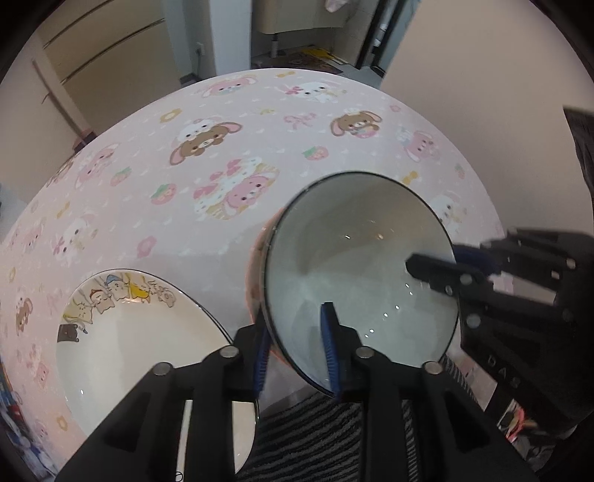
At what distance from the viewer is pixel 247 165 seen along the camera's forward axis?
236mm

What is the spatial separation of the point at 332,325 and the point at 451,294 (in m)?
0.071

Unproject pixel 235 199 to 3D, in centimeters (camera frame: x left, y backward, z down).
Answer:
(6.2, -22.2, -5.1)

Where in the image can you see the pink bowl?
[255, 274]

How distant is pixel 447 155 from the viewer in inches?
11.40

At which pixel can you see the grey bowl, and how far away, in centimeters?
[356,267], 14.3 centimeters

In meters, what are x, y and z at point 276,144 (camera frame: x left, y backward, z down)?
(0.025, -0.249, -0.126)

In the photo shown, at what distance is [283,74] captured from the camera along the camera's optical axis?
29.9cm

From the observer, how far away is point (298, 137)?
0.256m

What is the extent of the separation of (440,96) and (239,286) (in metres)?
0.534

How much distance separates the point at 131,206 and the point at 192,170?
8.4 centimetres

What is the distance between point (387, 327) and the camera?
0.133 meters

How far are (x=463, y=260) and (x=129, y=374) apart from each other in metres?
0.289

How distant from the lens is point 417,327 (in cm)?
12.4

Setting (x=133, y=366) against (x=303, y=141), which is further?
(x=303, y=141)

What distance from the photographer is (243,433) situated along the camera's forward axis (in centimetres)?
12.1

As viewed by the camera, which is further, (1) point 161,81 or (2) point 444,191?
(1) point 161,81

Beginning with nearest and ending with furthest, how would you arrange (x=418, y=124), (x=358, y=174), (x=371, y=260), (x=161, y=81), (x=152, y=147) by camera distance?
1. (x=358, y=174)
2. (x=371, y=260)
3. (x=152, y=147)
4. (x=418, y=124)
5. (x=161, y=81)

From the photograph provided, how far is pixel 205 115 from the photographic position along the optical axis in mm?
254
